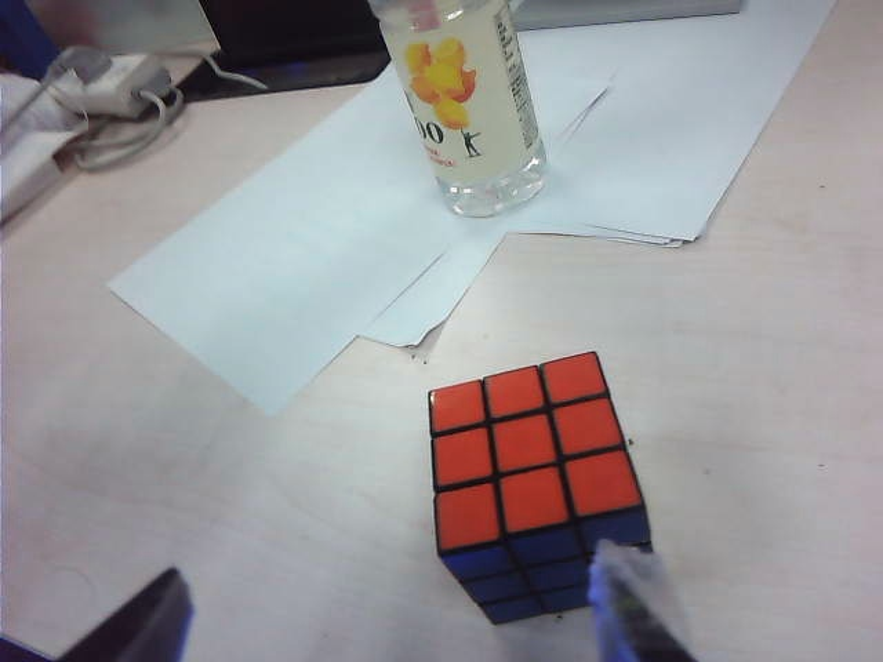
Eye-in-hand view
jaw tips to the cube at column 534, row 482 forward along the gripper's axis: 6.5 cm
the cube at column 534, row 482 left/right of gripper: right
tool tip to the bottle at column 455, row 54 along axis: 25.2 cm
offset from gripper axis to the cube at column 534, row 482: right by 3.1 cm and down by 4.6 cm
